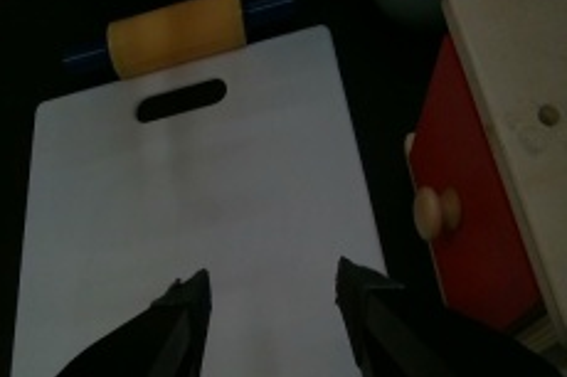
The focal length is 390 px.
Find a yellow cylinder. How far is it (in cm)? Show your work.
Location: (213, 23)
Opposite edges: (109, 52), (242, 15)
Span in the image = √((242 - 109)² + (52 - 15)²) = 138 px
Real span ≈ 11.0 cm
Depth = focal length × real span / span in the image = 390 × 11.0 / 138 = 31.1 cm
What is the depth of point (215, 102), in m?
0.32
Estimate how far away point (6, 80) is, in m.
0.36
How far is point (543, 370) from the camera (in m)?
0.07
